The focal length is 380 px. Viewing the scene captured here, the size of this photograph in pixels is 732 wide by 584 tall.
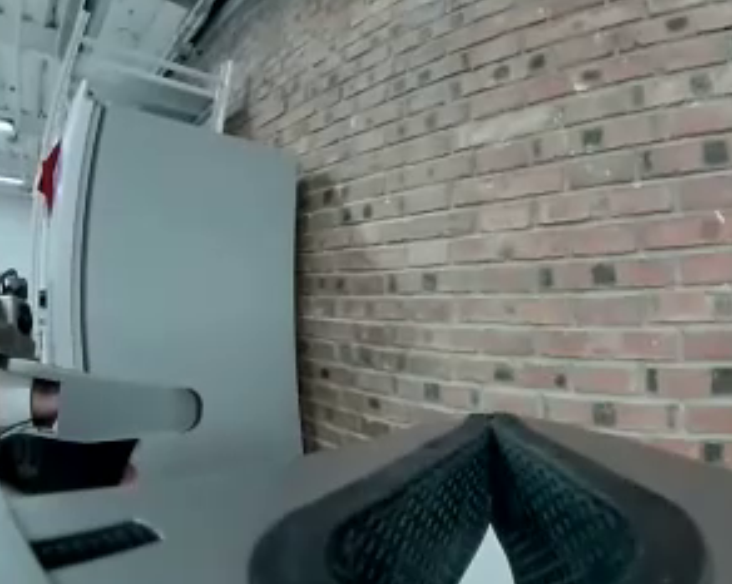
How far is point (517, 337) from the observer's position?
64.5cm

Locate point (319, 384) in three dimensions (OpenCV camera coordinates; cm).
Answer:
(-13.2, 25.6, 109.4)

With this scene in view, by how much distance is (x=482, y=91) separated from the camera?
2.189 ft

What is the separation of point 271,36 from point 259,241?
957 mm

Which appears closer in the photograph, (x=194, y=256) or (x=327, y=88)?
(x=194, y=256)

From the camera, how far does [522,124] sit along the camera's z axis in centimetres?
60.8

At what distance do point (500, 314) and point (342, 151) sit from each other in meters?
0.616

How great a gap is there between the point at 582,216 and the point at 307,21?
3.897ft

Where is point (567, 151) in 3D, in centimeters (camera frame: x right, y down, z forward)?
(33.5, -23.8, 54.8)

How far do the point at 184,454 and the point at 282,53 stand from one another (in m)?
1.282

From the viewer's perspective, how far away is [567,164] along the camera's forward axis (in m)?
0.550

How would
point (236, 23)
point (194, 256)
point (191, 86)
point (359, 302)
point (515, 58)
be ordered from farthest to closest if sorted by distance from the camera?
point (236, 23), point (191, 86), point (359, 302), point (194, 256), point (515, 58)

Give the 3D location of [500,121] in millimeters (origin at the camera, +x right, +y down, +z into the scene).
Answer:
(244, -327, 643)

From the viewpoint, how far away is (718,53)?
1.106 ft

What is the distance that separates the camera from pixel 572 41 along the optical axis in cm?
51.8

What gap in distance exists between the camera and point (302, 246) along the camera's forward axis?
113.2cm

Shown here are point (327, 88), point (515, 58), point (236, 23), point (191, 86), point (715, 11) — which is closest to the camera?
point (715, 11)

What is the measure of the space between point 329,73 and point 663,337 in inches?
43.20

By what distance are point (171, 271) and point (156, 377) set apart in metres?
0.215

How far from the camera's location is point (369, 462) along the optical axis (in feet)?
0.296

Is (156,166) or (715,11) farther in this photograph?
(156,166)

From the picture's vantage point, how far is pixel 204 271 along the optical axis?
868mm

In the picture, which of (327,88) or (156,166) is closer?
(156,166)
